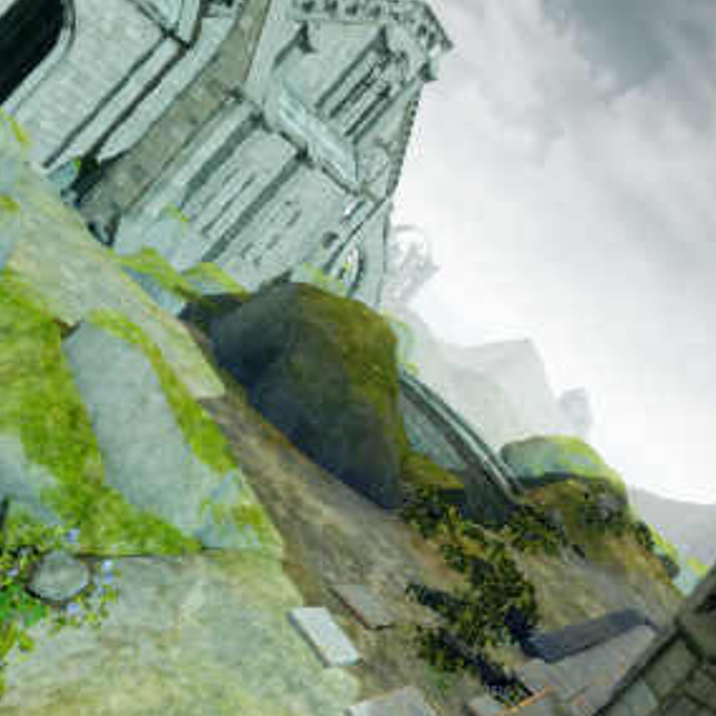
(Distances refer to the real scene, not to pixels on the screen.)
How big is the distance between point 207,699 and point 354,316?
13923mm

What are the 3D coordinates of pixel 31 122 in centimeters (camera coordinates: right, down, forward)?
(-920, -699, 2480)

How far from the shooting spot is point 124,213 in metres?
23.9

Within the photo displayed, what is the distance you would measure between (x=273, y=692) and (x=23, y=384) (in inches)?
224

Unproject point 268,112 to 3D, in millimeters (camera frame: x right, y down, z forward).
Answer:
(-3114, -9124, 29763)

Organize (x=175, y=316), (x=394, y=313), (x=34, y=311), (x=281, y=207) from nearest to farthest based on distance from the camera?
(x=34, y=311) < (x=175, y=316) < (x=281, y=207) < (x=394, y=313)

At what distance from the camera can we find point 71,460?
12718 millimetres

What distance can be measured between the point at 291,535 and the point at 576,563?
1913 cm

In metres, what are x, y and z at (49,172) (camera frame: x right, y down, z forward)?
(-9.04, -5.77, 25.93)

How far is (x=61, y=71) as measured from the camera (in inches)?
951

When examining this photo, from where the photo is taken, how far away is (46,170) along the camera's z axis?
84.7 feet

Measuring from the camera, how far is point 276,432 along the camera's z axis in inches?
806

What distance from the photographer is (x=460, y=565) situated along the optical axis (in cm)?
2028

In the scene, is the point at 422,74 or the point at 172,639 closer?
the point at 172,639

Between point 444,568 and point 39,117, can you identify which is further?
point 39,117

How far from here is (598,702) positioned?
61.4 ft

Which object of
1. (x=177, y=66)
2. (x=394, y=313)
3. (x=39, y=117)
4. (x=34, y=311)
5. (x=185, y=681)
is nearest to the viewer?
(x=185, y=681)

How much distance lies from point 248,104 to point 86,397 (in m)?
12.7

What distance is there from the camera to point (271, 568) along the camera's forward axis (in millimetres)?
13767

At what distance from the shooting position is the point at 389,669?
1349cm

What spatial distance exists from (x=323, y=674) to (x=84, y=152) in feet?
63.7

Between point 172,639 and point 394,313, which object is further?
point 394,313

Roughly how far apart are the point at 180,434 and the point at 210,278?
14.5 m
